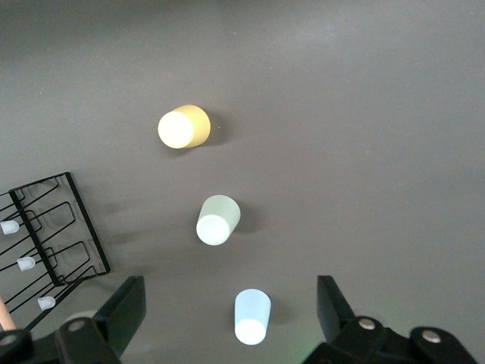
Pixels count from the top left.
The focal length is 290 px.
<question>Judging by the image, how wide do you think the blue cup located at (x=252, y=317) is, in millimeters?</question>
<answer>68 millimeters</answer>
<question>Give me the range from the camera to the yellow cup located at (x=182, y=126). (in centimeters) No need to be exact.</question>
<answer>45 centimeters</answer>
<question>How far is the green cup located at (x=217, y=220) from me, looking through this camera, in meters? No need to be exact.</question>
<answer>0.48 meters</answer>
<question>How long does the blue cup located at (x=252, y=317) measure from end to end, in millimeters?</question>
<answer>106 millimeters</answer>
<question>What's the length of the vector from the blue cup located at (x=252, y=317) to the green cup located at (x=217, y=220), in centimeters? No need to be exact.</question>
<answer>20 centimeters</answer>
